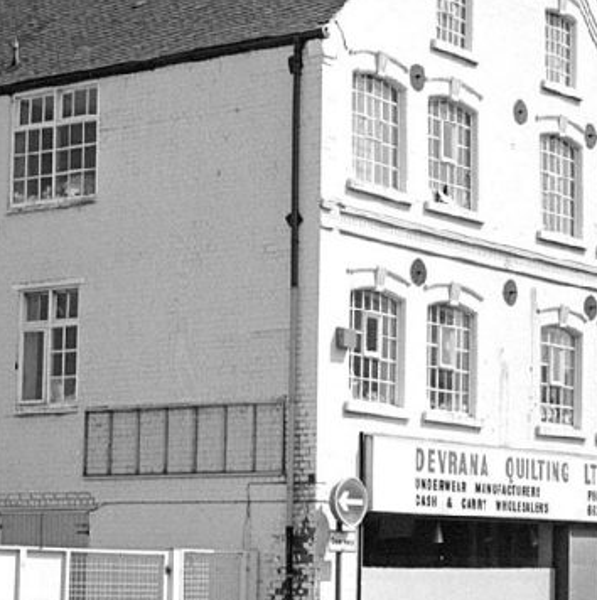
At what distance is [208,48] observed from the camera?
1192 inches

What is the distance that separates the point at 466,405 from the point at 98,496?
597 centimetres

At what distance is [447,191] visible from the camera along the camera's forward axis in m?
32.1

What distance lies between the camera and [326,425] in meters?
28.7

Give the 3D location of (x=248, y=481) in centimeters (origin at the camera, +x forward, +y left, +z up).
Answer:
(2894, 71, -258)

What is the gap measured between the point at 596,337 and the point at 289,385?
8196 mm

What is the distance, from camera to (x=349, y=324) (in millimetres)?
29611

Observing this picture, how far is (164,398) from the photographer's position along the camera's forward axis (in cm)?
3011

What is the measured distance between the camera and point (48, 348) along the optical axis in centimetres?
3175

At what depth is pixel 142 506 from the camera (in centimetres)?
3010

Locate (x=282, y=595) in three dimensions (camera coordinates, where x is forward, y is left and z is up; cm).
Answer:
(2842, 23, -415)

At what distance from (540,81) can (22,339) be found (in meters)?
9.79

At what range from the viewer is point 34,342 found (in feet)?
105

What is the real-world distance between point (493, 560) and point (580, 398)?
348 cm

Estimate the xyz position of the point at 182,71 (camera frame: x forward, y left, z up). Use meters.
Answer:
(30.68, 1.72, 3.41)

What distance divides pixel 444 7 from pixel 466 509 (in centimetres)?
798

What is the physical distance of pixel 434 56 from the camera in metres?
31.9

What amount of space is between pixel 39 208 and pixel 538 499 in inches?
365
